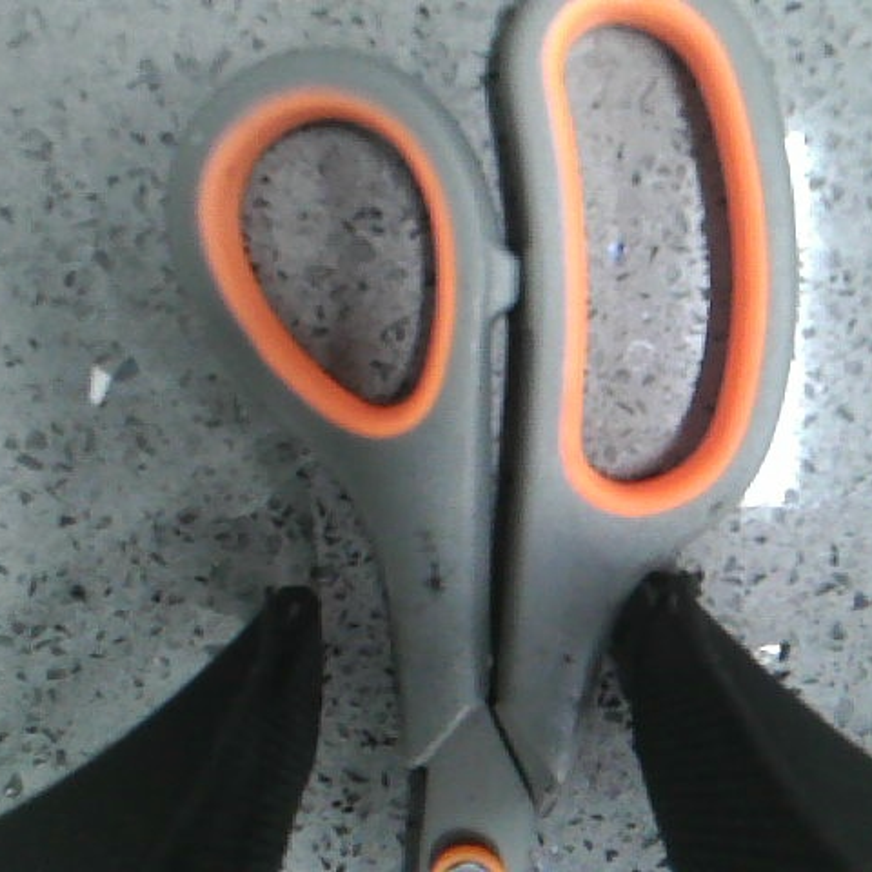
Question: is the whole scissors seen at (560, 549) left of the jaws
Answer: No

Question: How far is the whole scissors seen at (560, 549) from where the picture was taken? Report lengths in meters. A rough figure will do.
Answer: 0.12 m

